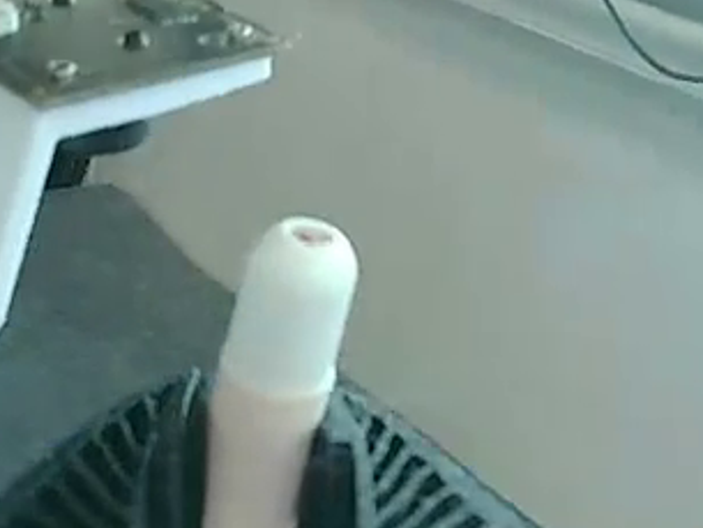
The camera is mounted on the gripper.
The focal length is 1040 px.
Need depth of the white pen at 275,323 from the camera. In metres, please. 0.116
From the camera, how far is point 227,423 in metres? 0.123
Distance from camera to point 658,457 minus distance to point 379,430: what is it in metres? 0.393
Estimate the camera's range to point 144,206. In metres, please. 0.769
